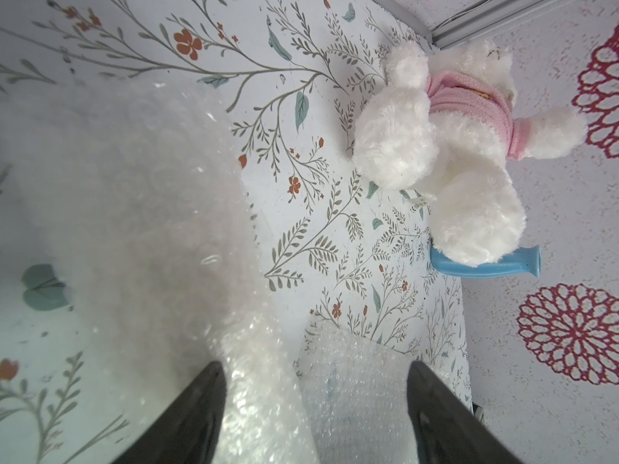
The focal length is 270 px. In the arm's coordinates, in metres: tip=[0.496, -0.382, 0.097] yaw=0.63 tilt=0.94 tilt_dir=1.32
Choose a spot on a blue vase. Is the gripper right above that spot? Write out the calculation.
Blue vase: at (524, 260)
Going straight down, the gripper lands at: (211, 325)
Gap right in the picture: about 0.363 m
Gap up in the picture: about 0.024 m
Picture right, in the arm's axes = (cos(yaw), sin(yaw)) = (cos(0.63), sin(0.63)) = (0.808, 0.589)
Picture up, in the arm's axes = (-sin(yaw), cos(yaw)) = (-0.589, 0.808)
Move = gap right * picture right + gap up * picture up = 0.363 * (0.808, 0.589) + 0.024 * (-0.589, 0.808) = (0.279, 0.233) m
New position = tip + move = (0.496, -0.382) + (0.279, 0.233) = (0.775, -0.149) m
Distance to move = sqrt(0.279^2 + 0.233^2) = 0.363 m
Lined up (within 0.02 m)? 0.363 >= 0.02, so no
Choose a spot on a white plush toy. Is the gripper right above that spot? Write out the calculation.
White plush toy: at (461, 98)
Going straight down, the gripper lands at: (211, 325)
Gap right in the picture: about 0.252 m
Gap up in the picture: about 0.199 m
Picture right, in the arm's axes = (cos(yaw), sin(yaw)) = (cos(0.63), sin(0.63)) = (0.808, 0.589)
Picture up, in the arm's axes = (-sin(yaw), cos(yaw)) = (-0.589, 0.808)
Move = gap right * picture right + gap up * picture up = 0.252 * (0.808, 0.589) + 0.199 * (-0.589, 0.808) = (0.086, 0.309) m
New position = tip + move = (0.496, -0.382) + (0.086, 0.309) = (0.582, -0.073) m
Distance to move = sqrt(0.086^2 + 0.309^2) = 0.321 m
Lined up (within 0.02 m)? 0.321 >= 0.02, so no
